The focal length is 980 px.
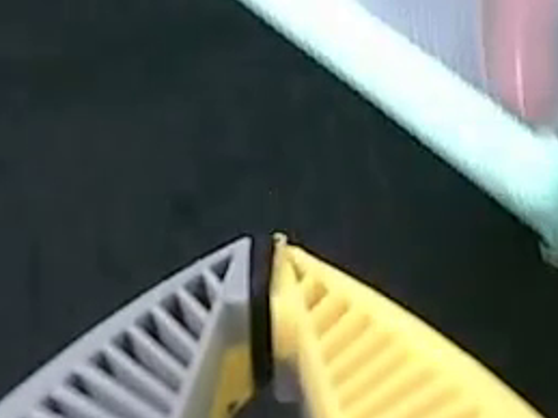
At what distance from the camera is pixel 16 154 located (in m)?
0.207

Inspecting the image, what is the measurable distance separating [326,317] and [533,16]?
99 millimetres

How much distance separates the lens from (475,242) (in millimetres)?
181

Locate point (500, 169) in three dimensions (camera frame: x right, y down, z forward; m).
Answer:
(0.036, -0.007, 0.160)

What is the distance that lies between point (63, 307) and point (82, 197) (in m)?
0.022

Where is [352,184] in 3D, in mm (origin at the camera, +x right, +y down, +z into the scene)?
(14, -5, 189)

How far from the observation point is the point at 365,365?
4.23 inches

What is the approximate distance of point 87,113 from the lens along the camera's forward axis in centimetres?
20.6

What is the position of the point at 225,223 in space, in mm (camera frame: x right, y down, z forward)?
(-10, 3, 193)

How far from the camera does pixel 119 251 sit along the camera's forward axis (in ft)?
0.642

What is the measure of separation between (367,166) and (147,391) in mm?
96

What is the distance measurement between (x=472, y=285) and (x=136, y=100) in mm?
79

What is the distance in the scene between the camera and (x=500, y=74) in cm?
18.7

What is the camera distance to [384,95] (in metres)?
0.175

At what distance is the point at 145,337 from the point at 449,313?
83mm

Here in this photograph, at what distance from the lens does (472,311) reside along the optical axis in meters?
0.178

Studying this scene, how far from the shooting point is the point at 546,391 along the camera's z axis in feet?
0.564
